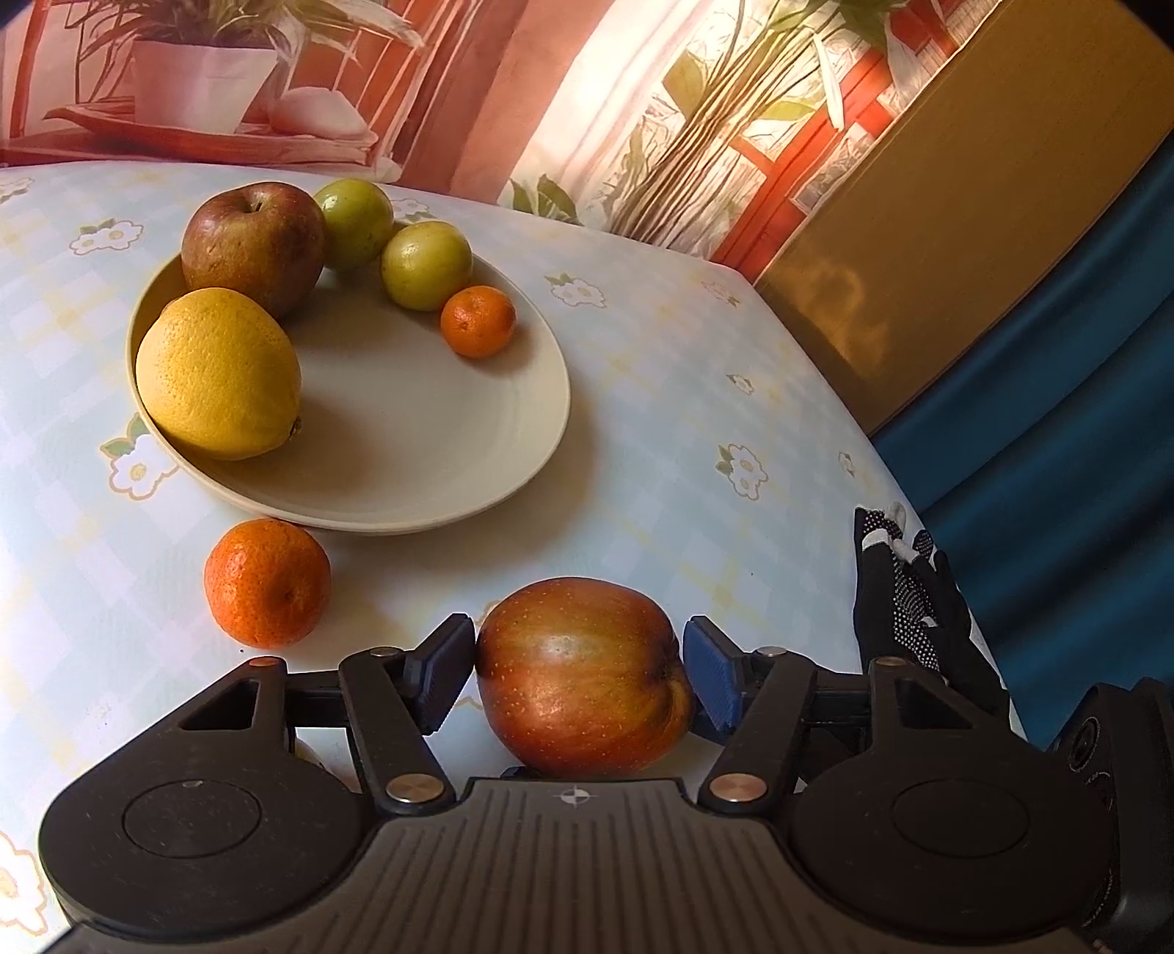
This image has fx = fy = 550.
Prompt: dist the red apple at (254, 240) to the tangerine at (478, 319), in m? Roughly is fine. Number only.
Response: 0.11

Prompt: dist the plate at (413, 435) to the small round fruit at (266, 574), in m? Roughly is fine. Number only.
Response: 0.10

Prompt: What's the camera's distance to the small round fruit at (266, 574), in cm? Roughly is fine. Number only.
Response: 13

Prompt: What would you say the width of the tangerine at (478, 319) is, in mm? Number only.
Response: 35

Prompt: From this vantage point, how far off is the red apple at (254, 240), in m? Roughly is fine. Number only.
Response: 0.17

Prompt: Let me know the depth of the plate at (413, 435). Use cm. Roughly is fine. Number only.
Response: 22

